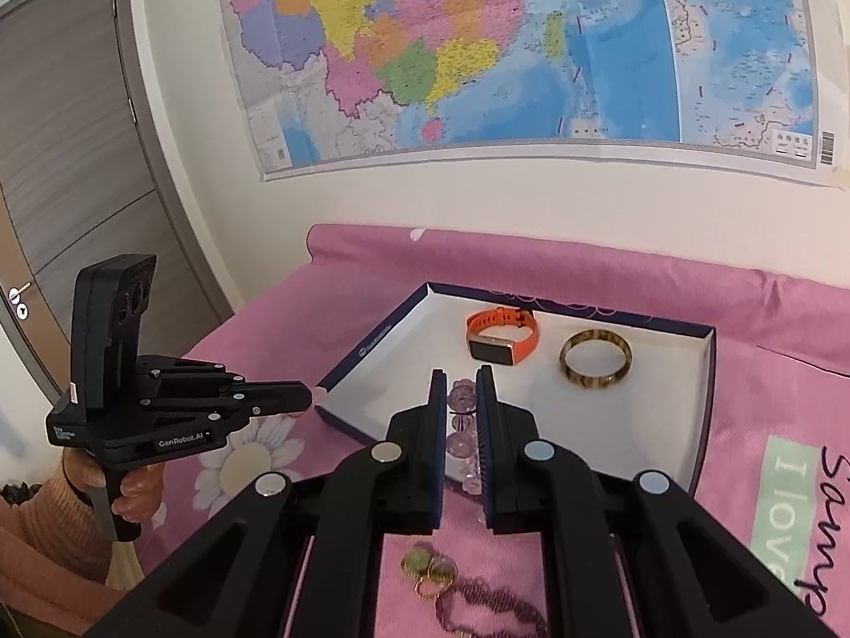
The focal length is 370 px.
the orange smartwatch breadth	64 millimetres
est. distance the orange smartwatch located at (485, 349) to the map located at (403, 14)	379 millimetres
sensor-to-map located at (403, 14) distance	342 millimetres
